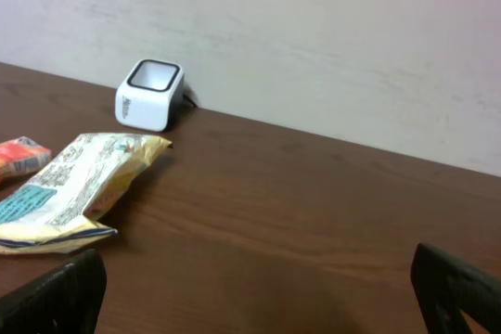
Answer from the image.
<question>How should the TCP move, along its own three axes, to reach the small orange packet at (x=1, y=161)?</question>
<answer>Left: 27.1 cm; down: 5.7 cm; forward: 21.8 cm.</answer>
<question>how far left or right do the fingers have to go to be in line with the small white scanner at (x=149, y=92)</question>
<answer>Left: 16.9 cm.</answer>
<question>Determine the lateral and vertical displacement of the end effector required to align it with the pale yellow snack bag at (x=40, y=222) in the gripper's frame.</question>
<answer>Left: 17.7 cm; down: 7.4 cm.</answer>
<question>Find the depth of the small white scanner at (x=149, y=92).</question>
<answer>48.2 cm.</answer>
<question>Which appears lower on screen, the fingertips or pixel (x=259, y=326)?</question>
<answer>Pixel (x=259, y=326).</answer>
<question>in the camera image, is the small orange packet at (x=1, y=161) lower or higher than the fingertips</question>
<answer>Higher.</answer>
